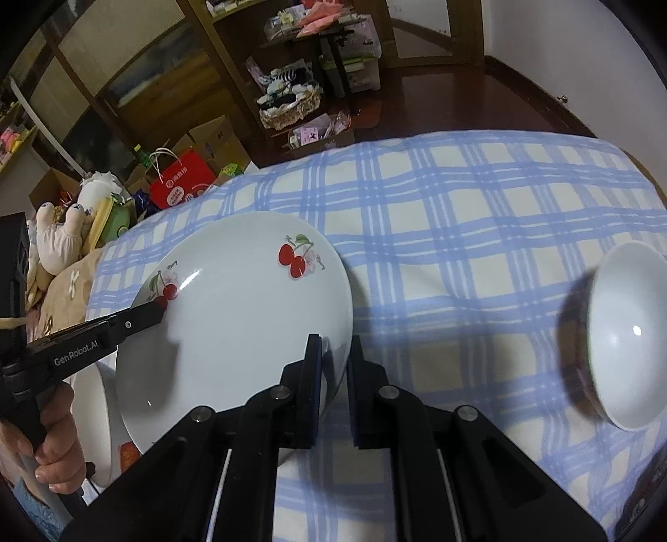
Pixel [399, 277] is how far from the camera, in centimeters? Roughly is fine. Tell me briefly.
Pixel [399, 277] lies at roughly 16 centimeters from the camera.
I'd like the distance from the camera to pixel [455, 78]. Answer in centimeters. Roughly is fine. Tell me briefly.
The camera sees pixel [455, 78] at a depth of 110 centimeters.
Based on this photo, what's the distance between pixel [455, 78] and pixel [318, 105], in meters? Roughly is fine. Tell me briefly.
The segment joining pixel [455, 78] and pixel [318, 105] has a length of 0.98 meters.
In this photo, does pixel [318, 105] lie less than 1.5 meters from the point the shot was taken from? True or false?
true
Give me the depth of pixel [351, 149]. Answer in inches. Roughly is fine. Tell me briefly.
The depth of pixel [351, 149] is 9 inches.
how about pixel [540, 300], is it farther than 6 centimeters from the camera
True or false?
true
